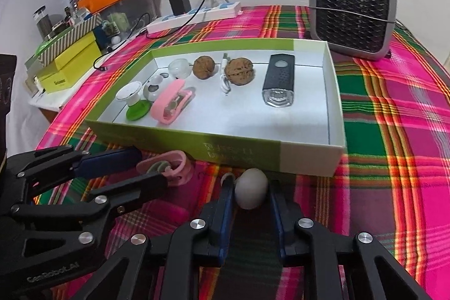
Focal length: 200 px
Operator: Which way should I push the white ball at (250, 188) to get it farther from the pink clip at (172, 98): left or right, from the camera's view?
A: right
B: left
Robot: A
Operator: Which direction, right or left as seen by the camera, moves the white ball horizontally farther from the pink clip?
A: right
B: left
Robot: A
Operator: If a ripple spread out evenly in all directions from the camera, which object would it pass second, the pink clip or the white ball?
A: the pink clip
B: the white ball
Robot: A
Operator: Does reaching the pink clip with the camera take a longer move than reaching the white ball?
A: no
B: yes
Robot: B
